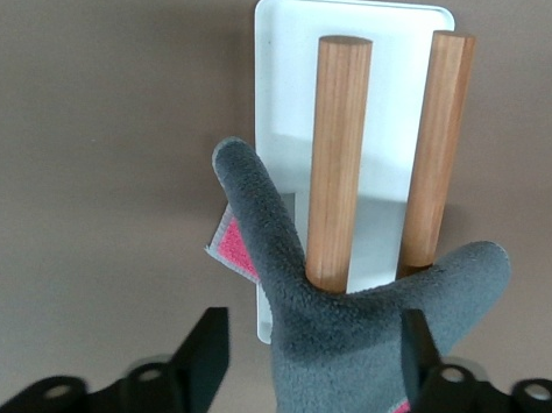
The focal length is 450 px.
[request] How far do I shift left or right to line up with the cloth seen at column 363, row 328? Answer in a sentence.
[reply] The TCP must translate sideways to align with the cloth seen at column 363, row 328, by 1.7 centimetres right.
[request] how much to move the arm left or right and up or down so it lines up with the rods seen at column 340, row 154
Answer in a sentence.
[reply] Aiming the tool tip at the rods seen at column 340, row 154 without moving forward requires 0.9 centimetres right and 6.6 centimetres up.
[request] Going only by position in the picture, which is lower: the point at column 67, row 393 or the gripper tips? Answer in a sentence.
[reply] In the picture, the point at column 67, row 393 appears lower than the gripper tips.
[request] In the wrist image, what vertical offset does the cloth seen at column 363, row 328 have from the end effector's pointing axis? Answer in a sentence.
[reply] In the wrist view, the vertical jog that puts the tool tip in line with the cloth seen at column 363, row 328 is 0.6 centimetres up.
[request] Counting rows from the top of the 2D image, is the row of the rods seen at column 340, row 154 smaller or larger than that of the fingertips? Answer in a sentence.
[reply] The row number is smaller for the rods seen at column 340, row 154.
